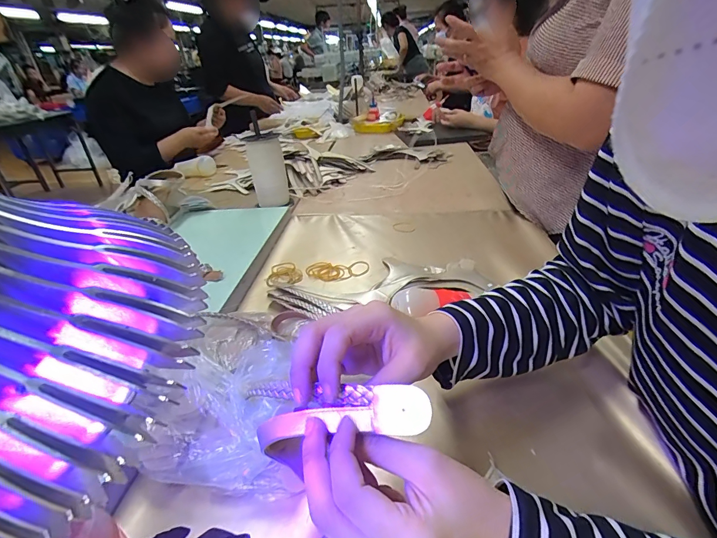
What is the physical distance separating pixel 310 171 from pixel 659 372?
0.852 meters

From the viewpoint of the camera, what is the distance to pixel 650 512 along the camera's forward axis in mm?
279

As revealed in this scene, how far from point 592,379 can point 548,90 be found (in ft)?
1.371

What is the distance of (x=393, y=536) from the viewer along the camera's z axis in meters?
0.170

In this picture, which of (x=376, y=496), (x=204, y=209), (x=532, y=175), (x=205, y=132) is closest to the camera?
(x=376, y=496)

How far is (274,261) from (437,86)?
6.655ft

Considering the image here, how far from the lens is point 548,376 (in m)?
0.395

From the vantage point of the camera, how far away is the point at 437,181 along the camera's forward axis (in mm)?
987

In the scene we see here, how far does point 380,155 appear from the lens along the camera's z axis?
4.031 ft

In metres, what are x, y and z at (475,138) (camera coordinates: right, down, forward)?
(0.420, -0.468, 1.315)

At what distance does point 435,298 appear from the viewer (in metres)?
0.455

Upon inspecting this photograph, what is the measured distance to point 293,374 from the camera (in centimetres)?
22.8

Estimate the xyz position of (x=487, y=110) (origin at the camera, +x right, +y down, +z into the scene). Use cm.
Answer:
(50.4, -62.0, 143.3)

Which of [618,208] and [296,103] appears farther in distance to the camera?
[296,103]

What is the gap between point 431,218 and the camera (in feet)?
2.624

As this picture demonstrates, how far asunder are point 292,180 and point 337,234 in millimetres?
311

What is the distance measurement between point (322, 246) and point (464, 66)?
469 millimetres

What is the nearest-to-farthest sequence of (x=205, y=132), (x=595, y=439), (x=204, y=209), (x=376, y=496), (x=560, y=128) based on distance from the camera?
(x=376, y=496) → (x=595, y=439) → (x=560, y=128) → (x=204, y=209) → (x=205, y=132)

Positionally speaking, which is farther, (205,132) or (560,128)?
(205,132)

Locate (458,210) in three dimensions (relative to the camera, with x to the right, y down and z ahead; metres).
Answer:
(0.228, -0.133, 0.830)

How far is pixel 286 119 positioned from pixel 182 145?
71.4 cm

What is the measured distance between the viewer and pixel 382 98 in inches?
94.85
